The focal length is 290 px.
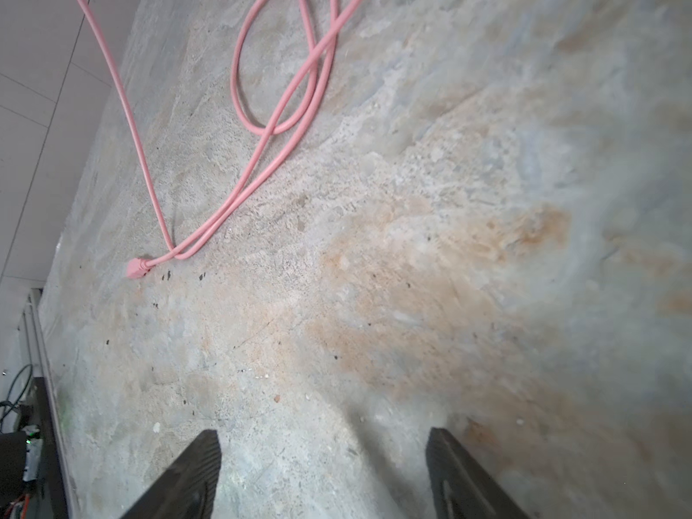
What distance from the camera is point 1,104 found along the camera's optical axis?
0.381 meters

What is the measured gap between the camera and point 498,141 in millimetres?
111

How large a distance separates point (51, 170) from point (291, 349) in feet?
1.835

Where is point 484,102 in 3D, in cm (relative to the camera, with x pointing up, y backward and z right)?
(5.3, -11.7, 5.0)

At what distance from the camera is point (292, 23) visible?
0.196 metres

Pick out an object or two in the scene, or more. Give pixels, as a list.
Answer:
- pink cable (267, 130)

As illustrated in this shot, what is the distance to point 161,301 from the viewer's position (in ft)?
0.707

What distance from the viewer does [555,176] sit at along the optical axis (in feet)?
0.325

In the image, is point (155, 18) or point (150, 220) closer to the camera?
point (150, 220)

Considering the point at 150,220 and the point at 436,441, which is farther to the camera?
the point at 150,220

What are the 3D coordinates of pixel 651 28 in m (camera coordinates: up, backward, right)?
(0.061, -0.096, 0.086)

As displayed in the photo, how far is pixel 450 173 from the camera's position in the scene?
117 mm

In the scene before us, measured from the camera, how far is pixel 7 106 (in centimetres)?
38.5

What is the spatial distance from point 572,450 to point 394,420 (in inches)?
1.99

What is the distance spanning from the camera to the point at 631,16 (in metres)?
0.099

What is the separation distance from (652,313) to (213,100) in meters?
0.274

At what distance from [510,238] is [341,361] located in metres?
0.076

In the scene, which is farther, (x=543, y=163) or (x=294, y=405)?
(x=294, y=405)
